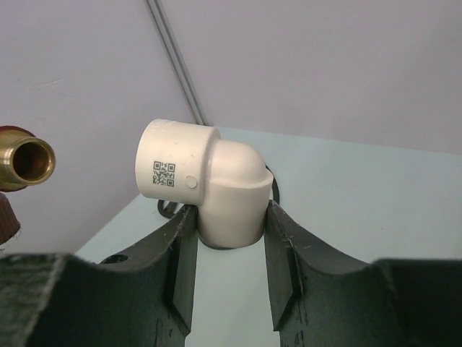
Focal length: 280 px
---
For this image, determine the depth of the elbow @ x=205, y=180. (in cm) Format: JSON {"value_cm": 11.9}
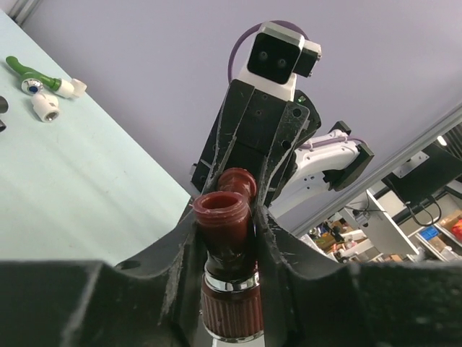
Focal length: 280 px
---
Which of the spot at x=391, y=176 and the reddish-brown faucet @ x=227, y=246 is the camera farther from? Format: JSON {"value": "spot at x=391, y=176"}
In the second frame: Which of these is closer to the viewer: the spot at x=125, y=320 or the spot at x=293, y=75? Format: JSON {"value": "spot at x=125, y=320"}
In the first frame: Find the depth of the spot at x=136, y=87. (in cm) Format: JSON {"value_cm": 76.0}
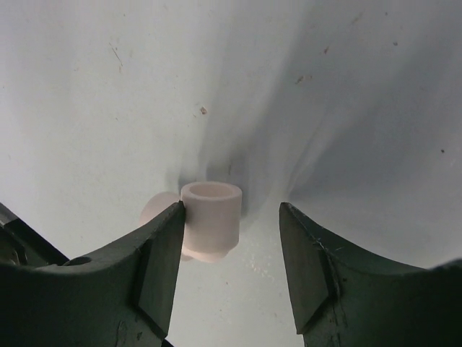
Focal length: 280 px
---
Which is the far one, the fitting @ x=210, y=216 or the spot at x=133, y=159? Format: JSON {"value": "spot at x=133, y=159"}
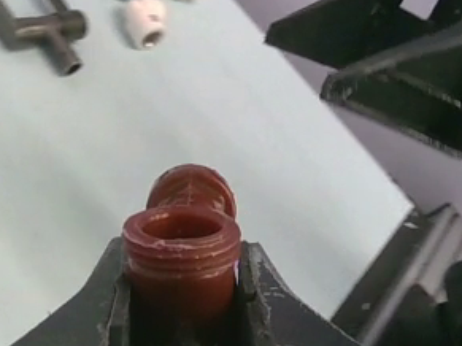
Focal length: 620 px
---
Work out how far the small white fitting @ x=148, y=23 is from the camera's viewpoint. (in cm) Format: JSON {"value_cm": 66.2}
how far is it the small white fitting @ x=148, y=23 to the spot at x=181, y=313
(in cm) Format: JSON {"value_cm": 58.3}
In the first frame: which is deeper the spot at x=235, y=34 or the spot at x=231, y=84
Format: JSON {"value": "spot at x=231, y=84"}
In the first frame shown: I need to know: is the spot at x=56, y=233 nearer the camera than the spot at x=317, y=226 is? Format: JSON {"value": false}
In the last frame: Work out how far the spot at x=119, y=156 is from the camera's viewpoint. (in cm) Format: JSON {"value_cm": 57.1}
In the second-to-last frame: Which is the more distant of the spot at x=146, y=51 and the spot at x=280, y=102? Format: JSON {"value": "spot at x=146, y=51"}
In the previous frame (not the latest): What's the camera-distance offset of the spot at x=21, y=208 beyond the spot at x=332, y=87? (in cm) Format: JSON {"value_cm": 21.5}
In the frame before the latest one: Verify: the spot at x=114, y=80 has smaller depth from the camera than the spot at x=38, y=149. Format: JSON {"value": true}
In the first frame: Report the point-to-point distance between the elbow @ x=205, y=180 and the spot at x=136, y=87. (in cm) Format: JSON {"value_cm": 73.0}
